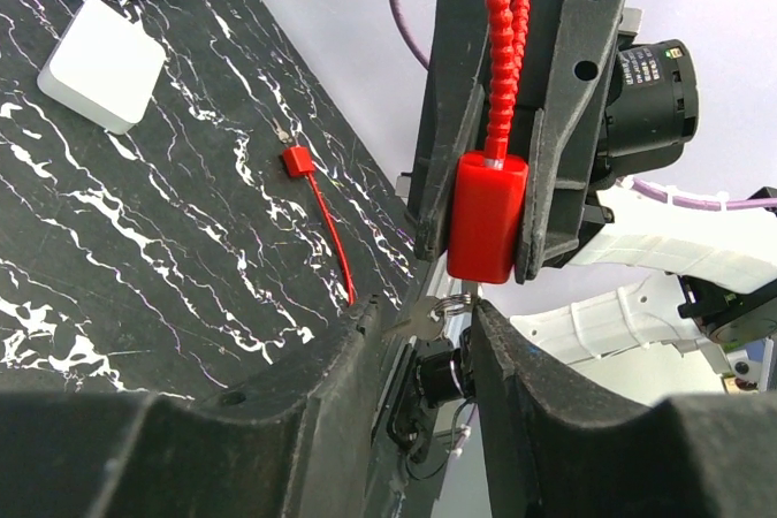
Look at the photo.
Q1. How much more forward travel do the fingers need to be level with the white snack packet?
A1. No white snack packet in this image

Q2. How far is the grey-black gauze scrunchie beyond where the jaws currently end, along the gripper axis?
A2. Not in this picture

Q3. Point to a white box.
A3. (x=103, y=65)

